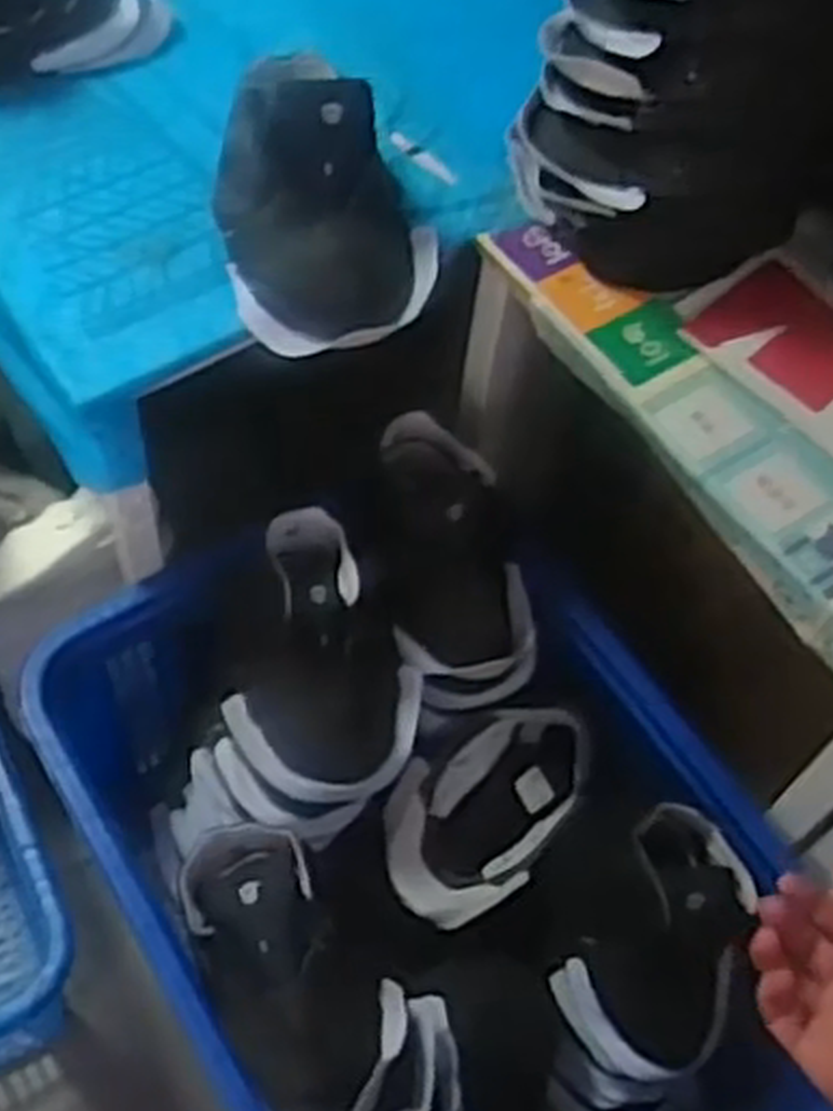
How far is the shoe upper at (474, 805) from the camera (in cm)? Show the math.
Endpoints: (561, 707), (419, 919)
Real span ~ 28.9 cm
Span in the image = sqrt((561 - 419)**2 + (919 - 707)**2) = 255 px
Focal length ~ 1280 px
Distance from the camera = focal length * real span / span in the image = 1280 * 28.9 / 255 = 145.1 cm
